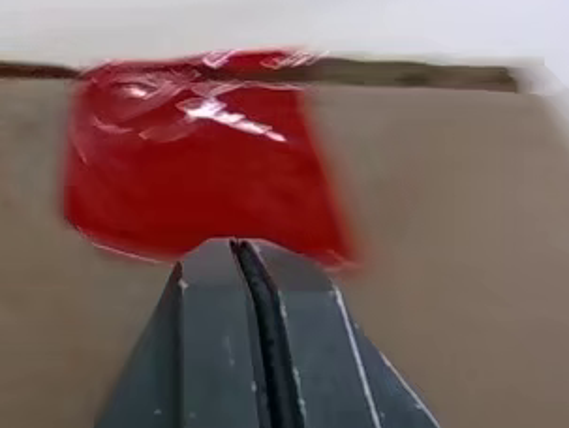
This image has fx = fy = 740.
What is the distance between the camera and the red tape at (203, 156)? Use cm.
12.2
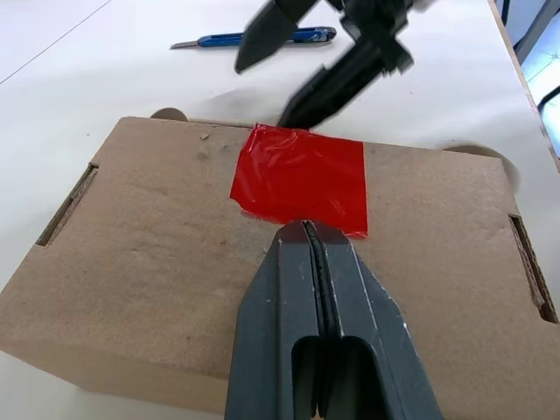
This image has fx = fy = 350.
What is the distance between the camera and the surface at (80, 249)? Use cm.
9.9
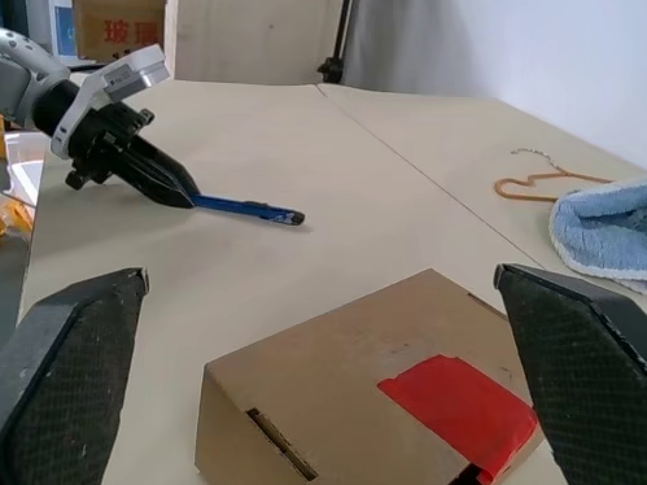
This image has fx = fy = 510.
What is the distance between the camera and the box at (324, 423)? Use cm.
17.5
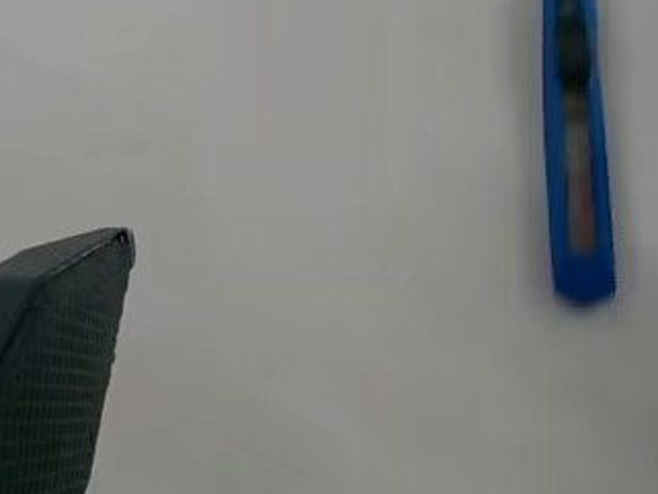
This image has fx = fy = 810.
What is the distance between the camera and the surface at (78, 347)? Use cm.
8.4
